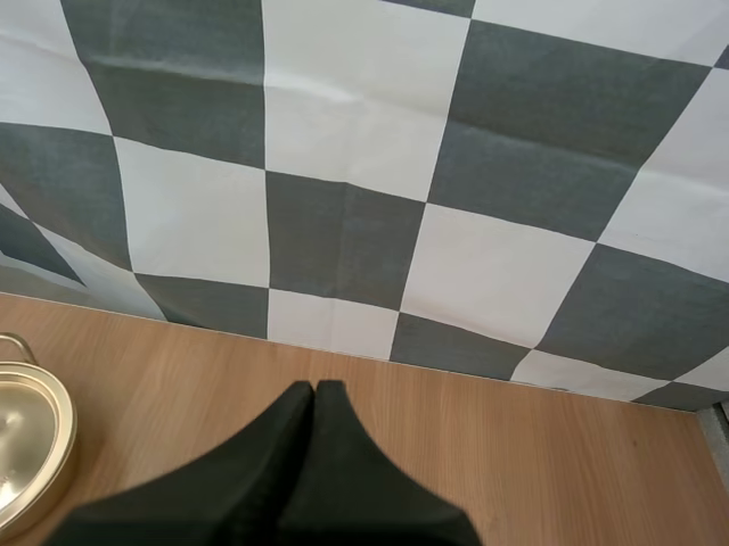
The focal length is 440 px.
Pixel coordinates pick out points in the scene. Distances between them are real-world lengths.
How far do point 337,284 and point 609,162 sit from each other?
29.5cm

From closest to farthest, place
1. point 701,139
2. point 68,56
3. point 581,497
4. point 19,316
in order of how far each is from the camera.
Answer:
point 701,139
point 68,56
point 581,497
point 19,316

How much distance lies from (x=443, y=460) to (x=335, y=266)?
0.814ft

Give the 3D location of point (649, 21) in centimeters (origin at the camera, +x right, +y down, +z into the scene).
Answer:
(17.8, -16.2, 27.6)

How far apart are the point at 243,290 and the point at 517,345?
12.91 inches

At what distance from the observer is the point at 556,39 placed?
29.6 cm

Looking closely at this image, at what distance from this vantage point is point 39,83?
15.52 inches

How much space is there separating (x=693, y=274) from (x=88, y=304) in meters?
0.700

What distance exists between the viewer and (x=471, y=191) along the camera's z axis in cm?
39.4

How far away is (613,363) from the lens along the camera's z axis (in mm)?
490

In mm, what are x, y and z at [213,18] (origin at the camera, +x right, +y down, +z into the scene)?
(-119, -202, 340)

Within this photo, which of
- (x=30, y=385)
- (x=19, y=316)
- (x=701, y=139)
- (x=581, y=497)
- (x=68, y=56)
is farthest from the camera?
(x=19, y=316)

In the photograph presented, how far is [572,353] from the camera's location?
0.494 metres

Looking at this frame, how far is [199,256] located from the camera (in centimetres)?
50.2

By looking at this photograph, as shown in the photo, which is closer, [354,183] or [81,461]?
[354,183]

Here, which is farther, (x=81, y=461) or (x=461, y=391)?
(x=461, y=391)

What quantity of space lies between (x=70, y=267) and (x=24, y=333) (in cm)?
9.4

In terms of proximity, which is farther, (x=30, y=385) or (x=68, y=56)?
(x=30, y=385)

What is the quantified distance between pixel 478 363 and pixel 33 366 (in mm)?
483

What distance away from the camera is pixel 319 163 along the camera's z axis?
0.409 metres

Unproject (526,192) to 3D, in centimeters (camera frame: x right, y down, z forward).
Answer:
(13.8, -7.4, 38.2)

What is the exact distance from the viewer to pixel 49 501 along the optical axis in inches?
15.31

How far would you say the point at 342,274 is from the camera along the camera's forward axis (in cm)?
49.5
